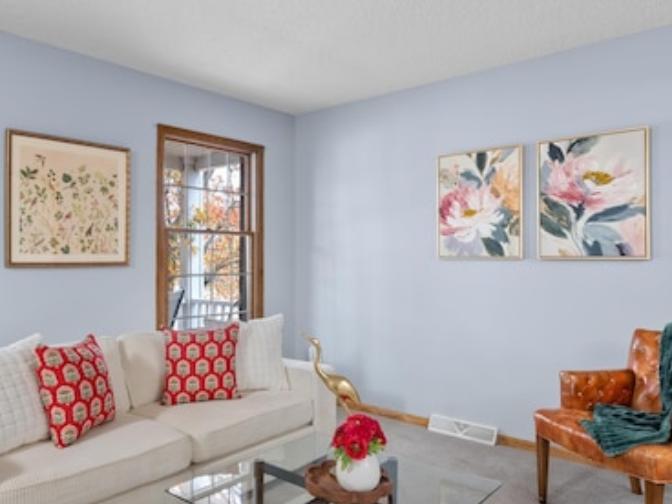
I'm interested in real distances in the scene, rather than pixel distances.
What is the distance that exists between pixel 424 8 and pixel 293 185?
2381mm

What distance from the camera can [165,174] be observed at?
13.5 ft

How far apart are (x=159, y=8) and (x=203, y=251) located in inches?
80.2

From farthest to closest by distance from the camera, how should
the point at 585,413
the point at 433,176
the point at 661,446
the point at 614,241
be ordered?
the point at 433,176 > the point at 614,241 > the point at 585,413 > the point at 661,446

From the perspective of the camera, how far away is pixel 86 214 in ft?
11.4

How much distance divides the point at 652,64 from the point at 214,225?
10.2 feet

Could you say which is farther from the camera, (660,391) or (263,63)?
(263,63)

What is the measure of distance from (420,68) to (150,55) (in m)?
1.83

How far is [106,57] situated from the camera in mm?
3570

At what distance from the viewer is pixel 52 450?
85.0 inches

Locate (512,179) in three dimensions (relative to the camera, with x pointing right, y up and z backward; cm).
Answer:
(116, 48, -398)

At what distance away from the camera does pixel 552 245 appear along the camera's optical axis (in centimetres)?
381

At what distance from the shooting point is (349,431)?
1923 mm

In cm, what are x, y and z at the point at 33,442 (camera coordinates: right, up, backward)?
(-128, -81, -221)

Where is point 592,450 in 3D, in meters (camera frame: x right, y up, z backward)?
(1.14, -0.90, -2.71)

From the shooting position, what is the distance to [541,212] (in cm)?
386

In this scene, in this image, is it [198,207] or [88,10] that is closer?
[88,10]

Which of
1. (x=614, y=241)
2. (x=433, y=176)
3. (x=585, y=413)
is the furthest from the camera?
(x=433, y=176)

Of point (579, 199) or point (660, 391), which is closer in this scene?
point (660, 391)

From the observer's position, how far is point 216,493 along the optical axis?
2009 millimetres

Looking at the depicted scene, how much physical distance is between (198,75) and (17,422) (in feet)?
8.90

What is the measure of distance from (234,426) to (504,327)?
213 cm

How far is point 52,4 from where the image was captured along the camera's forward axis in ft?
9.13
